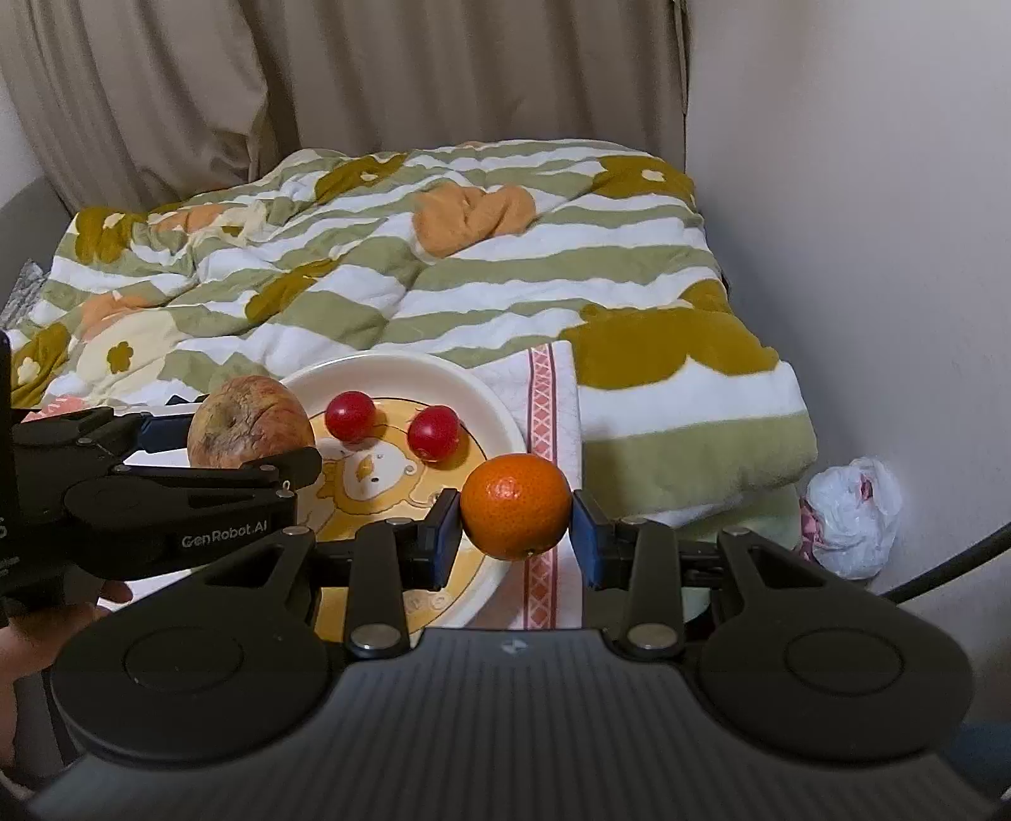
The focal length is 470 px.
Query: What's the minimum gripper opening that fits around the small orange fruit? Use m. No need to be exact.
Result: 0.03 m
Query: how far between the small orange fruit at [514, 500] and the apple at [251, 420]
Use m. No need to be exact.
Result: 0.15 m
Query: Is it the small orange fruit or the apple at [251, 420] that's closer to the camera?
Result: The small orange fruit
